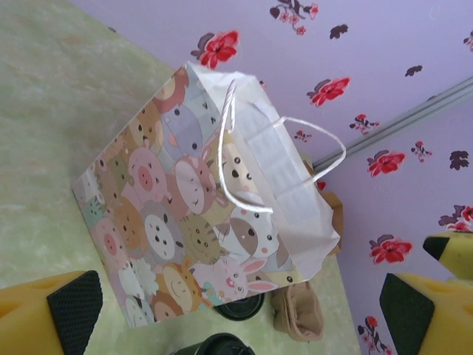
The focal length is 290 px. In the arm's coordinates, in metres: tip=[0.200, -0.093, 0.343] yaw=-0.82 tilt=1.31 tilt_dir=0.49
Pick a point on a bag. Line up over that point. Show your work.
Bag: at (199, 214)
Going straight down, the gripper lands: below the image
Offset right in the image ≈ 0.069 m
Offset up in the image ≈ 0.106 m
Image right, in the arm's axes = (cos(yaw), sin(yaw)) = (cos(-0.82), sin(-0.82)) = (0.682, -0.731)
Image up, in the arm's axes = (-sin(yaw), cos(yaw)) = (0.731, 0.682)
Move = offset right * image right + offset up * image up = 0.069 * (0.682, -0.731) + 0.106 * (0.731, 0.682) = (0.125, 0.022) m
Goal = tip + move = (0.200, -0.093) + (0.125, 0.022) = (0.325, -0.071) m
Length of the move = sqrt(0.125^2 + 0.022^2) = 0.127 m
Lined up to begin with (within 0.02 m)? 0.127 >= 0.02, so no
